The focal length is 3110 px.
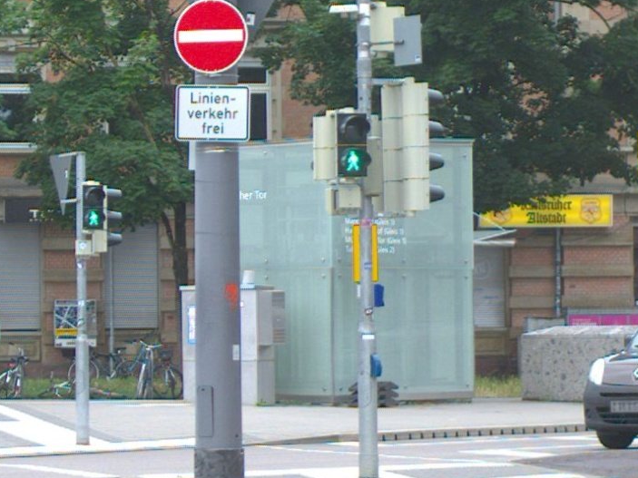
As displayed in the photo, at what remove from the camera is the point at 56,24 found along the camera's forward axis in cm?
6335

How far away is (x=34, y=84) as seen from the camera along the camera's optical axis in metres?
67.4

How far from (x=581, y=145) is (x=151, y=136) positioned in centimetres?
842

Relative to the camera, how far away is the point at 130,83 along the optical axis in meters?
61.5

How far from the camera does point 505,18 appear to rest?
58440mm

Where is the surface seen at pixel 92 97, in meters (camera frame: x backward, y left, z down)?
(-60.95, 4.45, -2.76)

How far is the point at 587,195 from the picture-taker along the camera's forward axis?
68976 millimetres

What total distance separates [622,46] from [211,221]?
29.0 feet

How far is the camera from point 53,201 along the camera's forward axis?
220ft

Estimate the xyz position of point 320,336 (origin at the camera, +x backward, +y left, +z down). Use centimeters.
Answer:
(-4859, -3, 152)

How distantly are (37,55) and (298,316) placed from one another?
21.4 metres

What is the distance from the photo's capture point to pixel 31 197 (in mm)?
67120

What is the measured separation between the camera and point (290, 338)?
4763 centimetres

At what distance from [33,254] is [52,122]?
6.63 m

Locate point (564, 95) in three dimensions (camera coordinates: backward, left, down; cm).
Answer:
(-6281, -491, -286)

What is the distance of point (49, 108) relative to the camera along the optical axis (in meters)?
70.3
